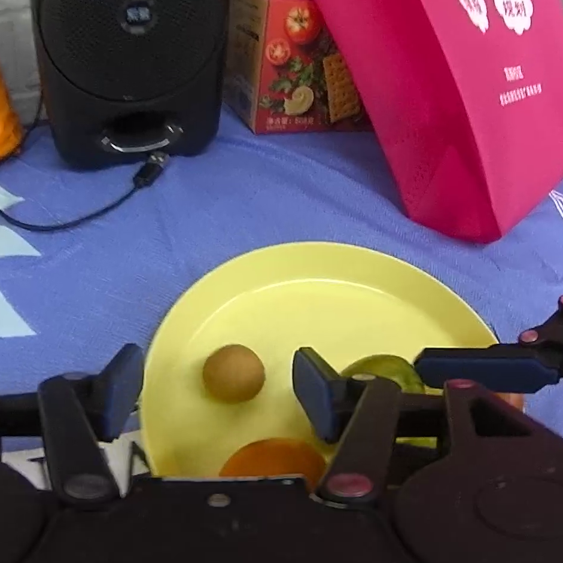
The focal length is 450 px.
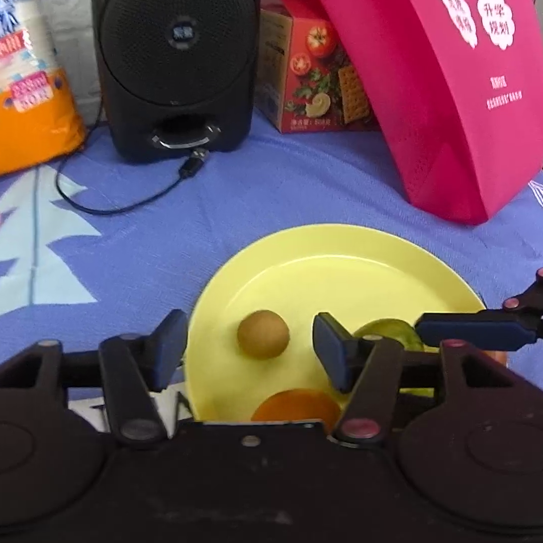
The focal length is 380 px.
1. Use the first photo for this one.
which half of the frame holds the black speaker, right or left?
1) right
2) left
2
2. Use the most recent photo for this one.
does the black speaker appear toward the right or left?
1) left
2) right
1
